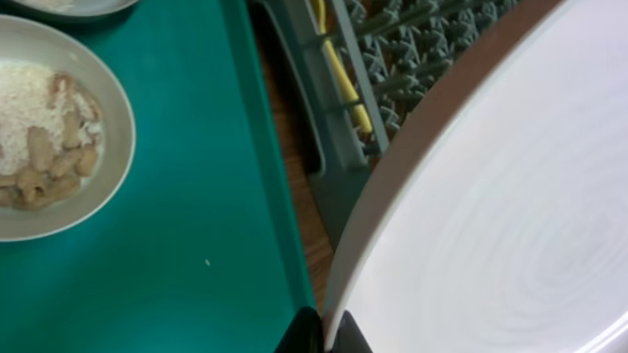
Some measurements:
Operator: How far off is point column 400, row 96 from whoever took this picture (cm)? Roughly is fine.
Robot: 42
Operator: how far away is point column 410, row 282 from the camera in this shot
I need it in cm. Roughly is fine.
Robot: 10
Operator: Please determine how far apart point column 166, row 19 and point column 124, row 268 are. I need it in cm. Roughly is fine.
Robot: 19
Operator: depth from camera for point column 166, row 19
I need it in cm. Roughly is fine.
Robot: 31
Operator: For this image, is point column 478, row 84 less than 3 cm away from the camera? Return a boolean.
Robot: False
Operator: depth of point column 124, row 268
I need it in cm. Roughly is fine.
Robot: 29
